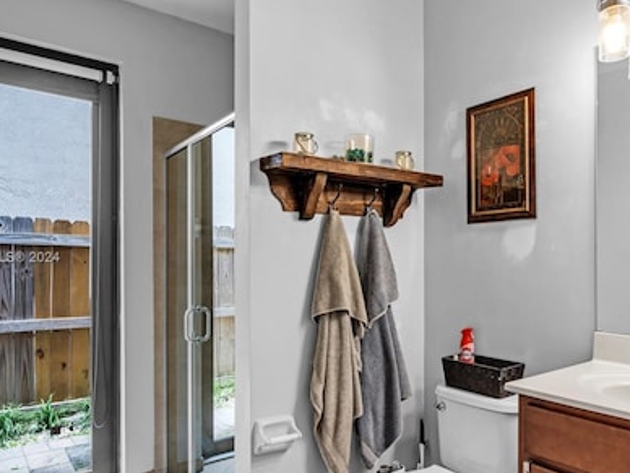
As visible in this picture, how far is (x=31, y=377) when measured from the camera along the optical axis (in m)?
2.72

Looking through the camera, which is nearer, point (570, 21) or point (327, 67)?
point (570, 21)

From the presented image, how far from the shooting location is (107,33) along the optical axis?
2936 mm

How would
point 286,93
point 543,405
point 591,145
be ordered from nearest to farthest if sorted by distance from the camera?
point 543,405 → point 591,145 → point 286,93

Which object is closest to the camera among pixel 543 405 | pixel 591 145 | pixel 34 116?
pixel 543 405

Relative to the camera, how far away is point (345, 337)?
78.3 inches

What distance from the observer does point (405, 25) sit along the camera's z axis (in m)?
2.39

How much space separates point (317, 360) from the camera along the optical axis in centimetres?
197

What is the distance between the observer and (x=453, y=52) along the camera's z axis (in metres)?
2.26

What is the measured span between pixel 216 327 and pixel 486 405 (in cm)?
130

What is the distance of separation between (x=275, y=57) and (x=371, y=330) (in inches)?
44.9

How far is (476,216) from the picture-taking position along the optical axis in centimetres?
210

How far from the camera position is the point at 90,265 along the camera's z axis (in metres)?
2.88

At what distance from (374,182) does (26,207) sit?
1768 mm

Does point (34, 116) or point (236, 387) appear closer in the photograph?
point (236, 387)

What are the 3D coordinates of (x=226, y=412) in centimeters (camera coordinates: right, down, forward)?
(-40, 81, 239)

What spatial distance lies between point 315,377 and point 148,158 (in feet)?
5.54

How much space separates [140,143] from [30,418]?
5.01ft

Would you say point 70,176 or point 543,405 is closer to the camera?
point 543,405

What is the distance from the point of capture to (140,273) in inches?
115

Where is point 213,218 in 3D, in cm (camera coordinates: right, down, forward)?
(-48, -8, 253)

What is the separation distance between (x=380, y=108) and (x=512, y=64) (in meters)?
0.59

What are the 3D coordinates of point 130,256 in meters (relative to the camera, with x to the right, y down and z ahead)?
(-0.99, 0.11, 2.91)
